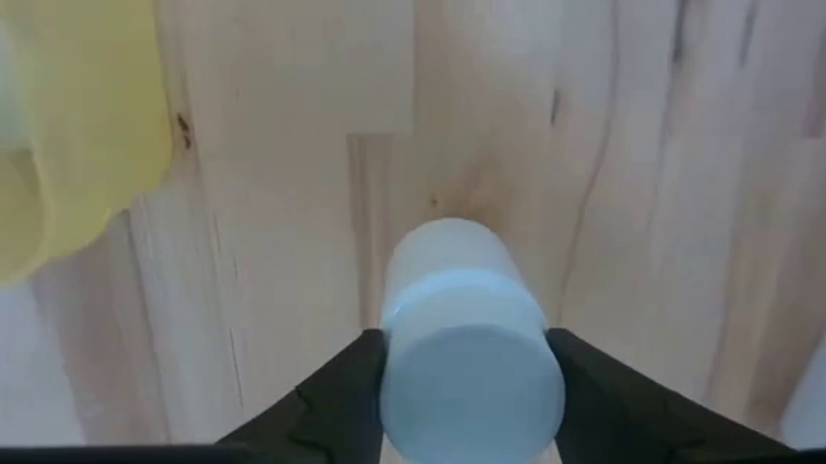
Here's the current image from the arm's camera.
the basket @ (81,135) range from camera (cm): 10.3
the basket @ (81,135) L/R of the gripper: left
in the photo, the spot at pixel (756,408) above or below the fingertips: below
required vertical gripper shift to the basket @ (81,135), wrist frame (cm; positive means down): -4.6
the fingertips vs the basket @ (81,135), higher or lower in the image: lower
